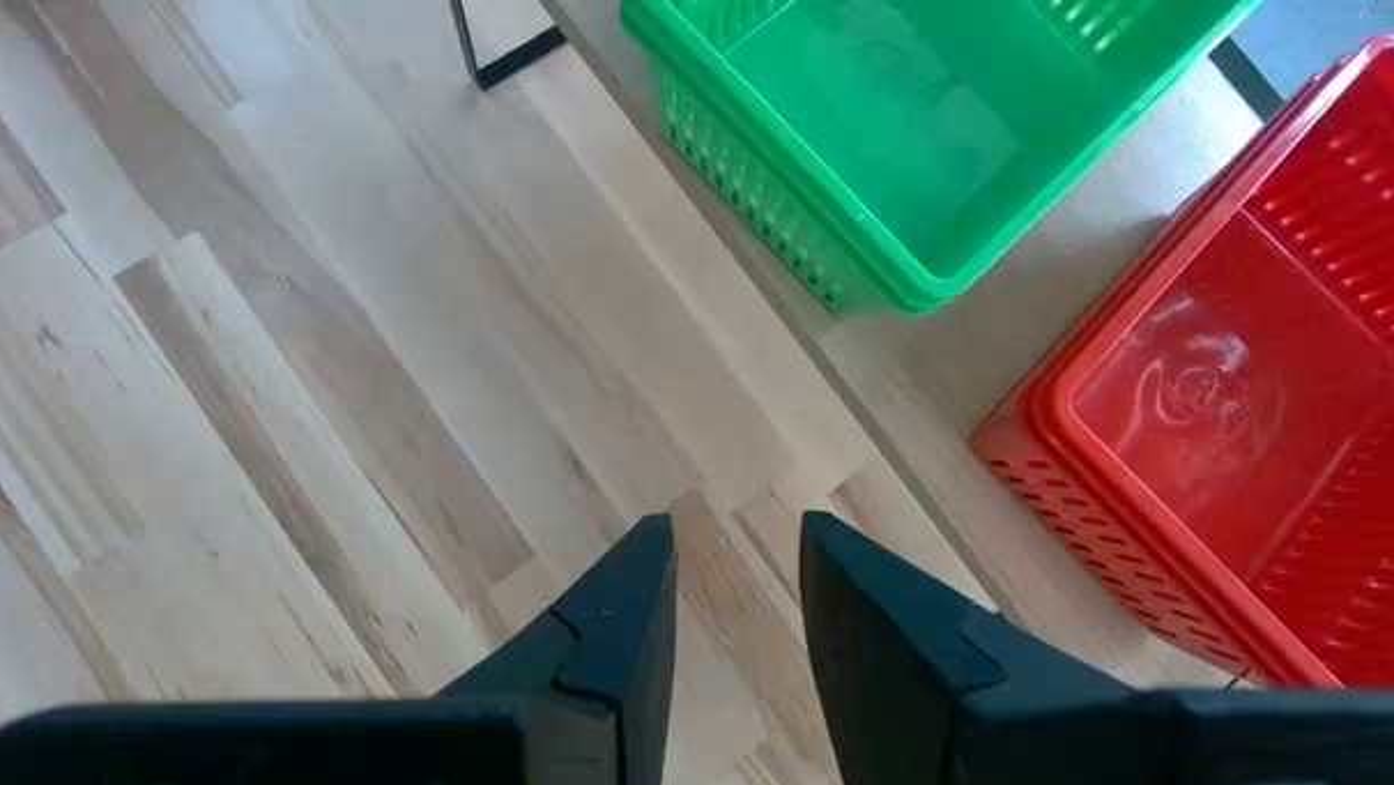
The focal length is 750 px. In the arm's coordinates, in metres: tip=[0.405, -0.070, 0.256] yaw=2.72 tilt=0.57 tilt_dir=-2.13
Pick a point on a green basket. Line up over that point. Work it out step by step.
Green basket: pixel (893, 125)
Spot straight below the gripper: (649, 565)
Offset right in the image ≈ 0.075 m
Offset up in the image ≈ 0.146 m
Image right, in the arm's axes = (cos(yaw), sin(yaw)) = (cos(2.72), sin(2.72)) = (-0.912, 0.409)
Image up, in the arm's axes = (-sin(yaw), cos(yaw)) = (-0.409, -0.912)
Move = offset right × image right + offset up × image up = 0.075 × (-0.912, 0.409) + 0.146 × (-0.409, -0.912) = (-0.128, -0.102) m
Target = tip + move = (0.405, -0.070) + (-0.128, -0.102) = (0.277, -0.172) m
Length of the move = √((-0.128)² + (-0.102)²) = 0.164 m
Already lined up (within 0.02 m)? 0.164 ≥ 0.02, so no
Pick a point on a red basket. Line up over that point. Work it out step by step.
Red basket: pixel (1190, 440)
Spot straight below the gripper: (649, 565)
Offset right in the image ≈ 0.167 m
Offset up in the image ≈ 0.038 m
Image right, in the arm's axes = (cos(yaw), sin(yaw)) = (cos(2.72), sin(2.72)) = (-0.912, 0.409)
Image up, in the arm's axes = (-sin(yaw), cos(yaw)) = (-0.409, -0.912)
Move = offset right × image right + offset up × image up = 0.167 × (-0.912, 0.409) + 0.038 × (-0.409, -0.912) = (-0.168, 0.034) m
Target = tip + move = (0.405, -0.070) + (-0.168, 0.034) = (0.237, -0.036) m
Length of the move = √((-0.168)² + 0.034²) = 0.171 m
Already lined up (within 0.02 m)? 0.171 ≥ 0.02, so no
